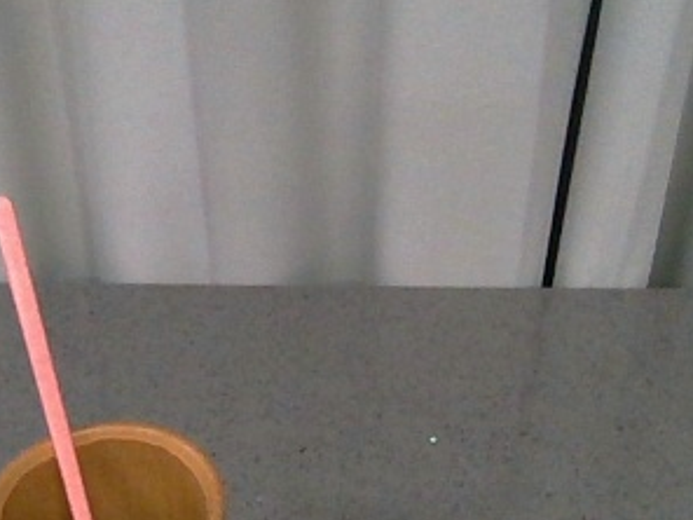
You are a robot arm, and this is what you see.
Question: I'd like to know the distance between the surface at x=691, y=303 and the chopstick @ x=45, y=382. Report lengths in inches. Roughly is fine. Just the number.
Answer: 19

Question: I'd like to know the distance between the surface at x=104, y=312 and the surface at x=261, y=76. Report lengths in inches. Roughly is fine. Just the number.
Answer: 7

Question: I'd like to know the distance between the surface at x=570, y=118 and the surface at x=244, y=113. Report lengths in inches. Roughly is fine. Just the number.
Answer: 8

